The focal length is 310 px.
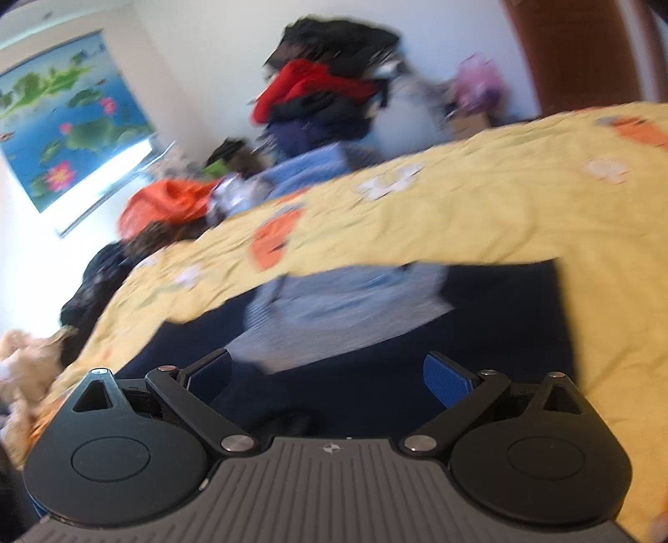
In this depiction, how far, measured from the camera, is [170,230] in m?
0.82

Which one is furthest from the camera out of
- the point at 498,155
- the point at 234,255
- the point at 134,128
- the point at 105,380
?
the point at 134,128

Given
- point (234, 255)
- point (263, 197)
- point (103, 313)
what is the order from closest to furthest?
1. point (234, 255)
2. point (103, 313)
3. point (263, 197)

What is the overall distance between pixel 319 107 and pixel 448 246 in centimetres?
137.8

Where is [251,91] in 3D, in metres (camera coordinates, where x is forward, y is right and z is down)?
(2.188, -0.652, -1.564)

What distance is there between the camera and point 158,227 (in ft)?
2.63

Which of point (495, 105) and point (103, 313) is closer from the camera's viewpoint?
point (103, 313)

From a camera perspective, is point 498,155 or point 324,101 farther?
point 324,101

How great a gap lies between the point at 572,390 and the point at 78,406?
14.1 cm

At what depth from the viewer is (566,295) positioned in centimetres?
16.4

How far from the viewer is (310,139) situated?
1423 mm

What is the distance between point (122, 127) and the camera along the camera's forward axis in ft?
6.15

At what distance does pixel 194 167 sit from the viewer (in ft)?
7.06

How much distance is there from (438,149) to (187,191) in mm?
812

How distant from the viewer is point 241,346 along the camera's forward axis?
29.4cm

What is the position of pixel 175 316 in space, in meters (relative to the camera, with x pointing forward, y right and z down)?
(0.419, -0.229, 0.054)

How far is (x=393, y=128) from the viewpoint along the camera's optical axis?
4.768 ft

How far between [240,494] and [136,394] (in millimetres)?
53

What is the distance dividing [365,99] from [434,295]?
1.59 m

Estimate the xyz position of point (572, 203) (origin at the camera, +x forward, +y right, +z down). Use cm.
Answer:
(21.7, 22.4, -7.1)

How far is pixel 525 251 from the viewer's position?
0.21 meters

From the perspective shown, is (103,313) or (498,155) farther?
(103,313)

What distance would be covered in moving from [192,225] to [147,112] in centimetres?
209.6
